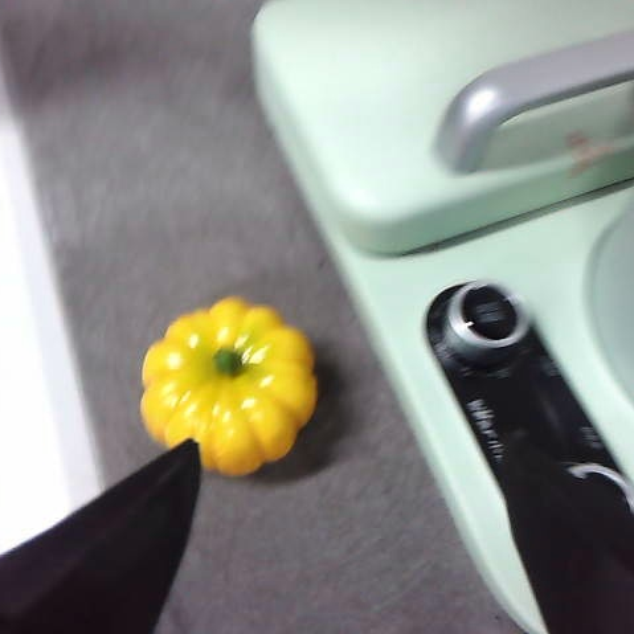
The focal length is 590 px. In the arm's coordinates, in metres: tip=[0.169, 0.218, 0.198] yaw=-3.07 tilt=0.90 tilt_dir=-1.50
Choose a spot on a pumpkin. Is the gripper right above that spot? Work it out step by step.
Pumpkin: pixel (229, 383)
Where the gripper would land: (345, 570)
Offset right in the picture ~ -0.052 m
Offset up in the picture ~ 0.069 m
Picture right, in the arm's axes = (cos(yaw), sin(yaw)) = (cos(-3.07), sin(-3.07)) = (-0.997, -0.072)
Picture up, in the arm's axes = (-sin(yaw), cos(yaw)) = (0.072, -0.997)
Move = offset right * picture right + offset up * picture up = -0.052 * (-0.997, -0.072) + 0.069 * (0.072, -0.997) = (0.057, -0.065) m
New position = tip + move = (0.169, 0.218) + (0.057, -0.065) = (0.226, 0.153) m
Distance to move = sqrt(0.057**2 + (-0.065)**2) = 0.086 m
Lined up (within 0.02 m)? 0.086 >= 0.02, so no
